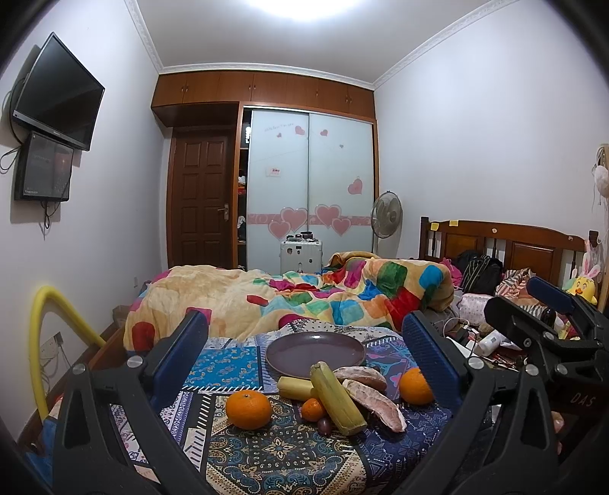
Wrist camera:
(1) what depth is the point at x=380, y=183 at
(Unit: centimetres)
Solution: 246.9 cm.
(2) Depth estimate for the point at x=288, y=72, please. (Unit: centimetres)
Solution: Roughly 206.4 cm from the viewpoint.
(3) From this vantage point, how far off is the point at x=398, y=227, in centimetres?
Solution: Roughly 214.8 cm.
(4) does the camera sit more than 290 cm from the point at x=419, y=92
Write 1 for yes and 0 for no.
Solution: 0
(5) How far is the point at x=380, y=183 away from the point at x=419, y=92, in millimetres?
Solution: Approximately 1125 mm.
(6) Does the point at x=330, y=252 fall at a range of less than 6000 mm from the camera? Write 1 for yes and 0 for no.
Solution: 1
